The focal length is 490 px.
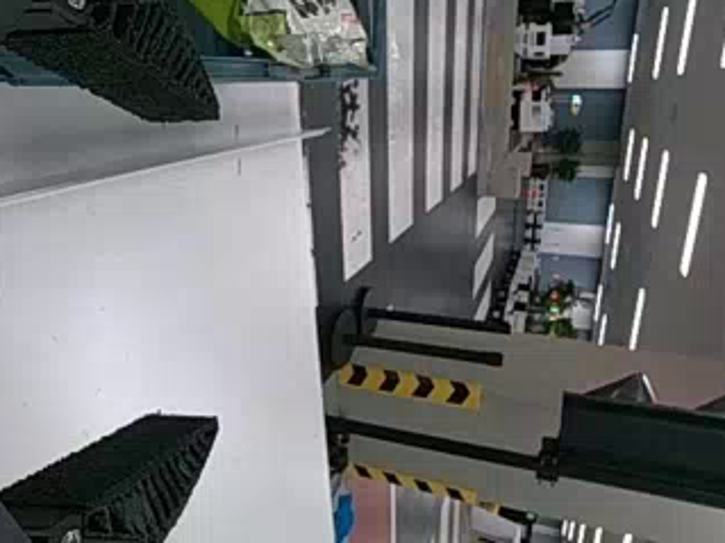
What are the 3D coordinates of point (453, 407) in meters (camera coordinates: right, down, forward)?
(0.491, 0.732, 2.614)

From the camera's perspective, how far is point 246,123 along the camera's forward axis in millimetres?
551

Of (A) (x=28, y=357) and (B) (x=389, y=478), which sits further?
(B) (x=389, y=478)

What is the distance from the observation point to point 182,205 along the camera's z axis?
477mm

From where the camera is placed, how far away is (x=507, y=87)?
22.966 feet

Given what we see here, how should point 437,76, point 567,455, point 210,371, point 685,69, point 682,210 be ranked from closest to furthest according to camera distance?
point 210,371 → point 567,455 → point 437,76 → point 682,210 → point 685,69

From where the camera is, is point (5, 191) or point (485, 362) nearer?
point (5, 191)

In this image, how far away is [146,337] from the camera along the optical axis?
45.4 centimetres

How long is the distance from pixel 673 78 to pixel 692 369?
6800 millimetres

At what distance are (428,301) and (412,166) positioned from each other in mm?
1446

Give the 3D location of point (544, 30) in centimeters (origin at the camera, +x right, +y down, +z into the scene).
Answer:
(301.5, -400.2, 787.2)

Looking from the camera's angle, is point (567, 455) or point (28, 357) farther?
point (567, 455)

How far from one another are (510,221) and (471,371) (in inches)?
366.96

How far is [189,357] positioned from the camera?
50.7 cm

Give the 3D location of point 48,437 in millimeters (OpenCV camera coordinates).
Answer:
(-227, 121, 377)

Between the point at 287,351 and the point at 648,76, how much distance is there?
11730mm

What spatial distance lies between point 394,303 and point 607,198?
40.021ft

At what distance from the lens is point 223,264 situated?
541mm

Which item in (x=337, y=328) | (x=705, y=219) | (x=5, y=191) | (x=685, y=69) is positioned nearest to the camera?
(x=5, y=191)

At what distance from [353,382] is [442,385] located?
1.648 feet

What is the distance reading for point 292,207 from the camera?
654mm

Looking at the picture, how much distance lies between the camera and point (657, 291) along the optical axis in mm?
7033

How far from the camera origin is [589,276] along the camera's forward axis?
14067mm
